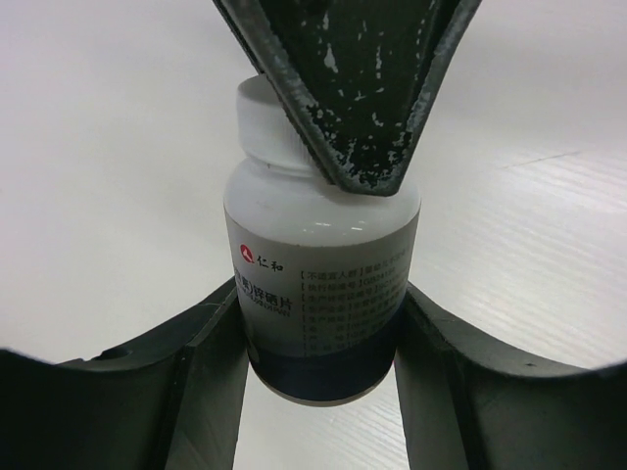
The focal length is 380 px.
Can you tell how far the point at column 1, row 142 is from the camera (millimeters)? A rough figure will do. Roughly 357 mm.
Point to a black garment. I can't spot any black garment.
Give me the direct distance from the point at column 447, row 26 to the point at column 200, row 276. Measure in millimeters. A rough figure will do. Close to 267 mm.
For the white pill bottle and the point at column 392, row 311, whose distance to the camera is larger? Looks like the point at column 392, row 311.
